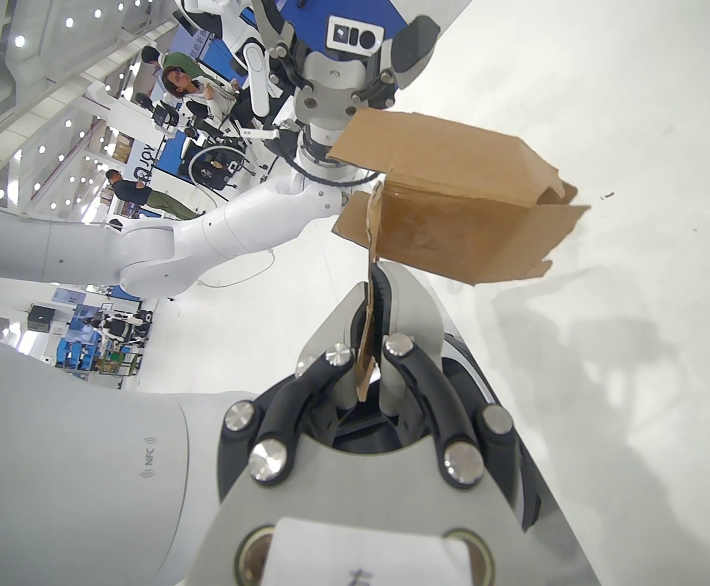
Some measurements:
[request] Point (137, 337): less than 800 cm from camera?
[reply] Yes.
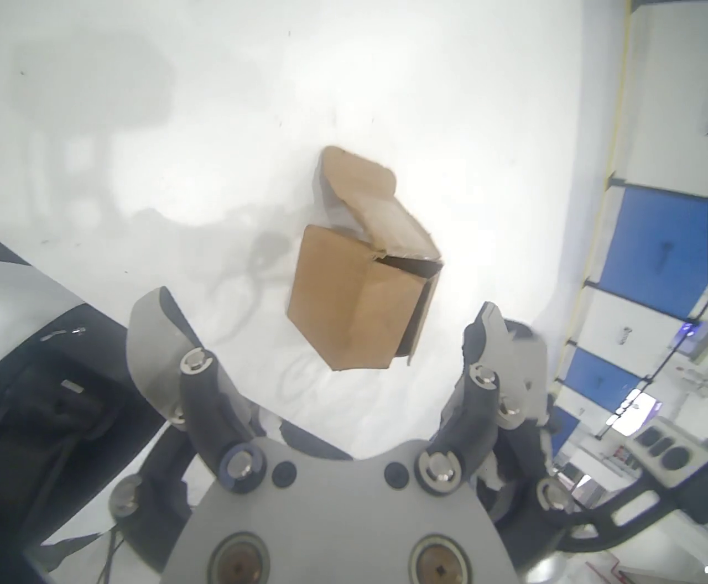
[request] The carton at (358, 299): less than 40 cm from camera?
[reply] Yes.
